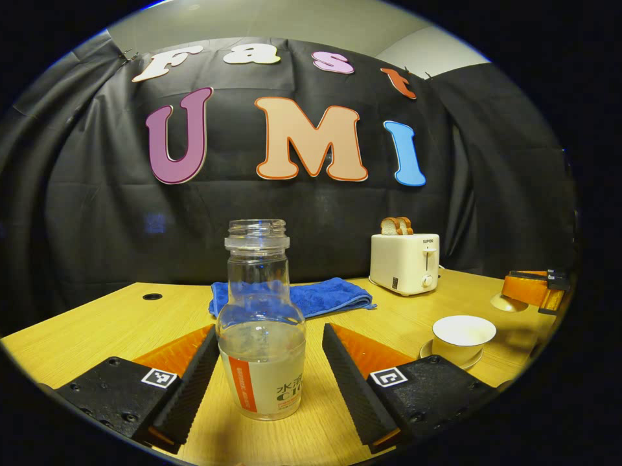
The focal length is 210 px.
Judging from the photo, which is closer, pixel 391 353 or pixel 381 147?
pixel 391 353

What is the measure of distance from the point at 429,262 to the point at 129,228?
833mm

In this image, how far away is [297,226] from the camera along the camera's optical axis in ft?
1.89

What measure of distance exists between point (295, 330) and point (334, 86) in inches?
32.08

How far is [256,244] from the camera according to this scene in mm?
107

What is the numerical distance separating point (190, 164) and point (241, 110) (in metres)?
0.24

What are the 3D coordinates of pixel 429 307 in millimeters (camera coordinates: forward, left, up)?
(359, -256, -169)

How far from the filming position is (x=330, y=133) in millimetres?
575

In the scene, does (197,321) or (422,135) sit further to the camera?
(422,135)

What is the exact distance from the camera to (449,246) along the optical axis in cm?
70.7

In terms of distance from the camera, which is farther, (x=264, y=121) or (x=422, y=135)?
(x=422, y=135)

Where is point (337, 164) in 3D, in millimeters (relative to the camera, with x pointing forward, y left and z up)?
(589, -87, 230)

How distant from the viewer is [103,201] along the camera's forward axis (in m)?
0.40

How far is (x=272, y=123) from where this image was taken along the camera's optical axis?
526mm

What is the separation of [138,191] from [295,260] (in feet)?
1.75

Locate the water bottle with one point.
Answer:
(260, 330)

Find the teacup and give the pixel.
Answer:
[463,331]

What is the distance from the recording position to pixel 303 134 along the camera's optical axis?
0.55m

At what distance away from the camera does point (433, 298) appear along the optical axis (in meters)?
0.40
